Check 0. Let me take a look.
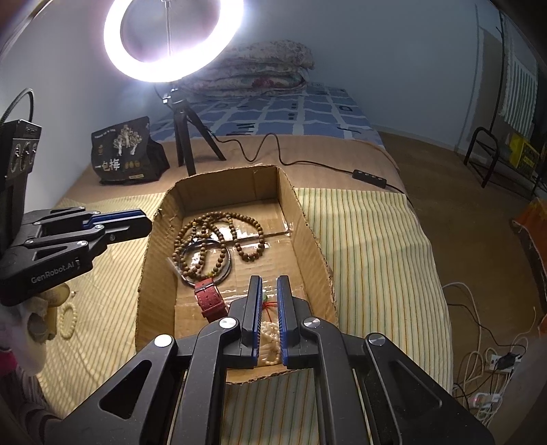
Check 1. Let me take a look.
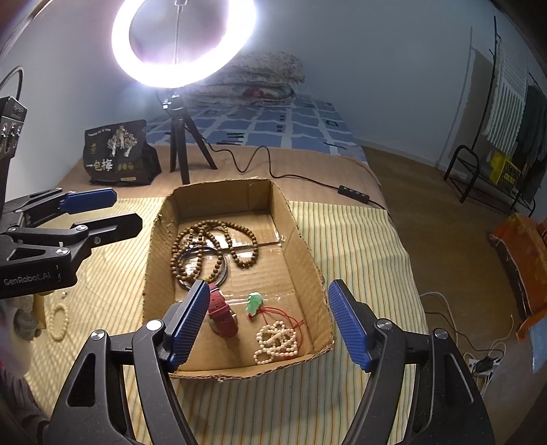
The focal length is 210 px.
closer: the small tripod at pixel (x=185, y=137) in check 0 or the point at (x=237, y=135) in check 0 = small tripod at pixel (x=185, y=137) in check 0
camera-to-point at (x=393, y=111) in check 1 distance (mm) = 1256
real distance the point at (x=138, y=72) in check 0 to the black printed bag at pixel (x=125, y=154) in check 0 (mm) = 206
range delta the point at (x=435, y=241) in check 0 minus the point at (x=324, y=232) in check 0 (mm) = 376
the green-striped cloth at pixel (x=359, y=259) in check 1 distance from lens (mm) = 291
